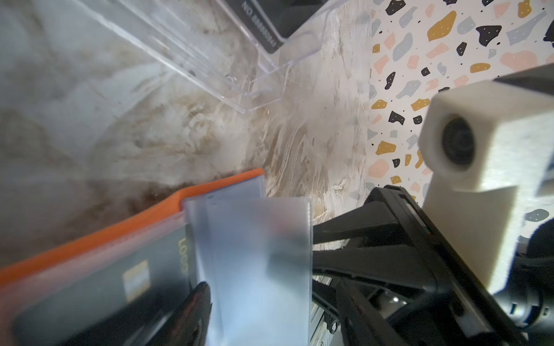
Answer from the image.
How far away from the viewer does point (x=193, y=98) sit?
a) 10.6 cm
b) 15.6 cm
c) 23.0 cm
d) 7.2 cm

a

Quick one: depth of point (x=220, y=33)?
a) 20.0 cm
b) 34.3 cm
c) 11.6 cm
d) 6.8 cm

c

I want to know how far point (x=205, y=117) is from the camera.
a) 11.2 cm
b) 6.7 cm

a

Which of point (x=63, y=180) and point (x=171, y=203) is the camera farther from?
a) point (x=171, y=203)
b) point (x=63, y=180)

a

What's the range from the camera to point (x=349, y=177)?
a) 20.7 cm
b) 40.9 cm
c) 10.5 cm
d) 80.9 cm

b

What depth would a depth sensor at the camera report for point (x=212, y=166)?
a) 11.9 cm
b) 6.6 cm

a

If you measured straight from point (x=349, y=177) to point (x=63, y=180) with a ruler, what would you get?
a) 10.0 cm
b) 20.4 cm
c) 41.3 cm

c

